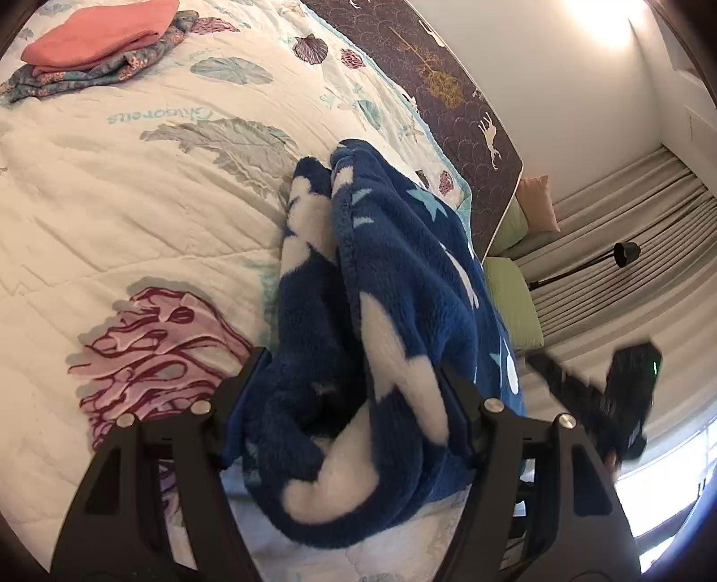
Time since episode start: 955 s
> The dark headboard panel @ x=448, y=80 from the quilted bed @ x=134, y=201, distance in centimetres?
About 126.4 centimetres, straight-line.
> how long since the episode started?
It's been 955 s since the episode started.
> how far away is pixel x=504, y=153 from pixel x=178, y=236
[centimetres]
Estimated: 149.7 centimetres.
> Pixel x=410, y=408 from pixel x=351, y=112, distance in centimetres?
Looks like 47.0 centimetres.
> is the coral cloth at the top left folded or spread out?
folded
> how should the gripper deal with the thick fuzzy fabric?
Pinch a good thick fold of it firmly and lift slowly so it doesn't slip out.
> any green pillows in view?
yes, green ones
